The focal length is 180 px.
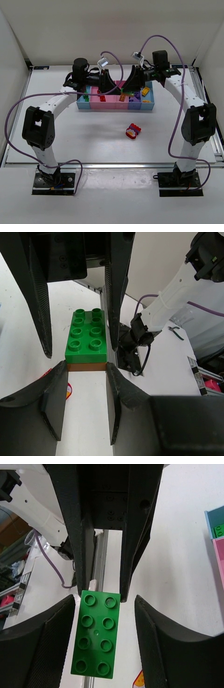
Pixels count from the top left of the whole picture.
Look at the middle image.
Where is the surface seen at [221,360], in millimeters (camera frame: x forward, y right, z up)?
(2323, 1309, -200)

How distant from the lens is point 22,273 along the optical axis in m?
0.11

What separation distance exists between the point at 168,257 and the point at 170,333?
1.256 feet

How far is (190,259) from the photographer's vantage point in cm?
38.3

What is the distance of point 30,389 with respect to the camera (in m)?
0.09

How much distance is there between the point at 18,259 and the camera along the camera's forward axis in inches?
4.34

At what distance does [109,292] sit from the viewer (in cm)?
13.2

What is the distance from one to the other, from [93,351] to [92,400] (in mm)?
352

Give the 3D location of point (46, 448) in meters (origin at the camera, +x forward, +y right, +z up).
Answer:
(0.082, -0.030, -0.049)

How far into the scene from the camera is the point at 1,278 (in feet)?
1.50

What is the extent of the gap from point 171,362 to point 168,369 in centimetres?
6.3

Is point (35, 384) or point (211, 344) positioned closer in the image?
point (35, 384)

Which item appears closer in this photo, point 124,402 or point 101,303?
point 124,402

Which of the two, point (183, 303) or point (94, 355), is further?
point (183, 303)

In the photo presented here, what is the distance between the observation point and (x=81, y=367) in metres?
0.14

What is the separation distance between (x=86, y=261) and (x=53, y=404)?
127 millimetres

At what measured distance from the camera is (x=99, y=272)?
75.0 cm
